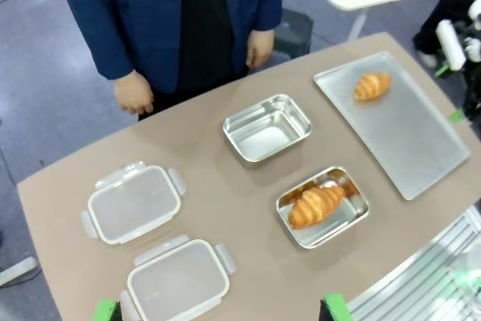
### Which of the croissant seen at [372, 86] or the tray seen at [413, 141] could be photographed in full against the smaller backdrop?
The croissant.

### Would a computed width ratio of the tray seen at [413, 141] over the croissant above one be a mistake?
No.

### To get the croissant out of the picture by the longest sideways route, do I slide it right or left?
Left.

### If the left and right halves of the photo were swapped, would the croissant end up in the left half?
Yes.

